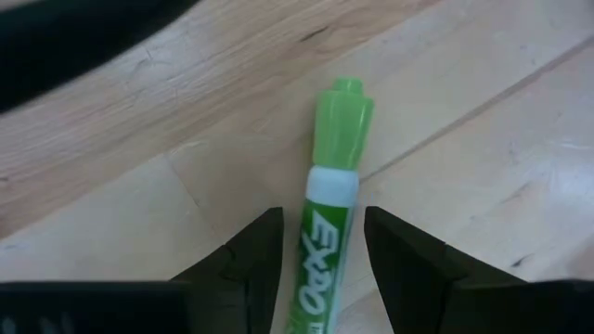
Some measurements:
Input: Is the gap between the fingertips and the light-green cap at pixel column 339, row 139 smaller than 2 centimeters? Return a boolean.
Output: False
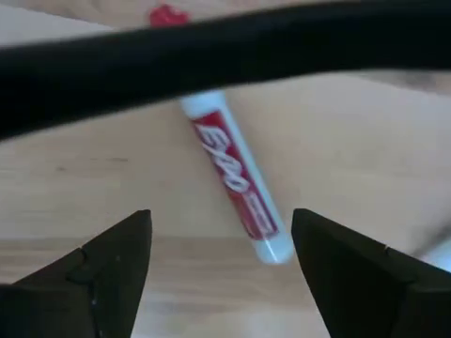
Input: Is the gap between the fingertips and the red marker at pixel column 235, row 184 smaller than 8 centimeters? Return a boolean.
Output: True
